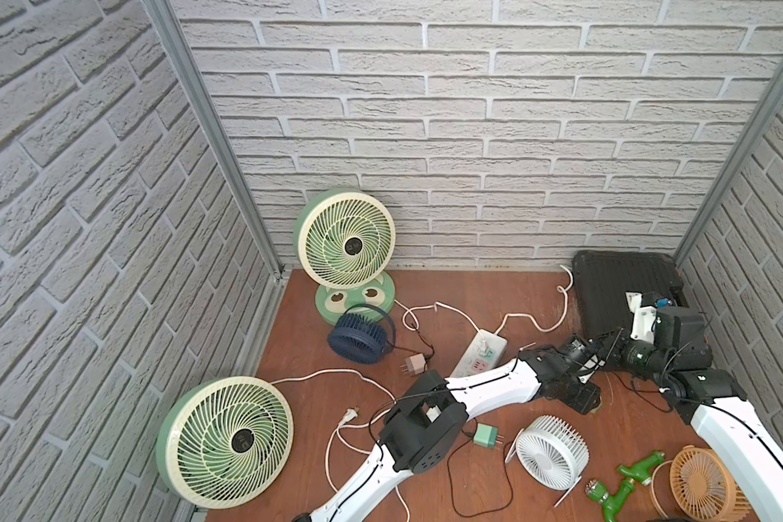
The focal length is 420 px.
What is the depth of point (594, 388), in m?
0.83
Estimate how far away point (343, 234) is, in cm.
92.4
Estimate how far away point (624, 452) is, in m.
0.89
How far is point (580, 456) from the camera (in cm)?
76.7
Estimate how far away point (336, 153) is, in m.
0.98
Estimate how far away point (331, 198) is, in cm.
89.0
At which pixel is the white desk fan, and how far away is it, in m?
(551, 452), 0.767 m
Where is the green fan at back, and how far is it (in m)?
(345, 237), 0.930 m
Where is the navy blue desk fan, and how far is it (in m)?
(357, 337), 0.929 m
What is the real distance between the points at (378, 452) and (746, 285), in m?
0.90
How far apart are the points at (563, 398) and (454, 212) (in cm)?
56.7
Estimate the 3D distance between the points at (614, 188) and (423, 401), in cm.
78.7
